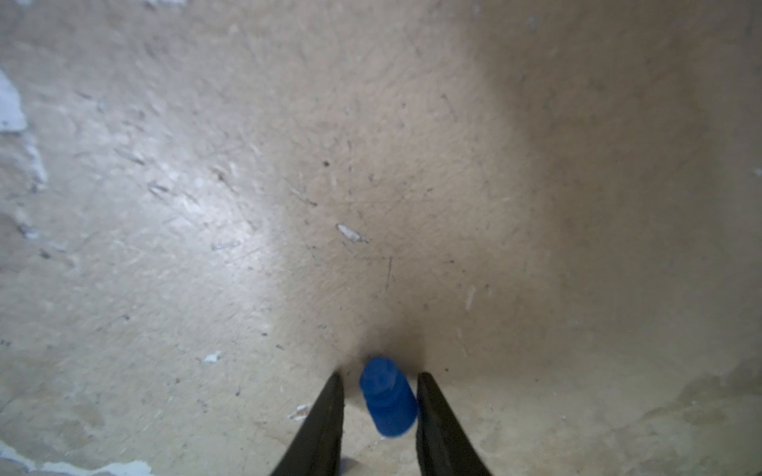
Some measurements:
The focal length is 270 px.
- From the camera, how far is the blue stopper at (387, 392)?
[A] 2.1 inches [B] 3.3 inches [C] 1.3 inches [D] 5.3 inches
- [B] 3.3 inches
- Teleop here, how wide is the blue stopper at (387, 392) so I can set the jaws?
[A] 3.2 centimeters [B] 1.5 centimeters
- [B] 1.5 centimeters
